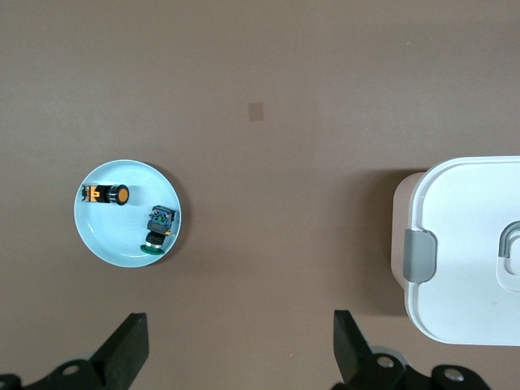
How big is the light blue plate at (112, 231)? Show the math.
Real size ≈ 18.4 cm
Opposite edges: (127, 160), (127, 266)
Apparent size = 266 − 160 = 106 px
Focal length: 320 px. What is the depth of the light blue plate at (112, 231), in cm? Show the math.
Depth = focal length × real size / apparent size = 320 × 18.4 / 106 = 55.5 cm
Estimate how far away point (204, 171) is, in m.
0.537
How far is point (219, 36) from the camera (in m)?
0.510
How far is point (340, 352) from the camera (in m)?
0.136
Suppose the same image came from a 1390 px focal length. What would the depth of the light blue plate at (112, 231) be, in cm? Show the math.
Depth = focal length × real size / apparent size = 1390 × 18.4 / 106 = 241.3 cm
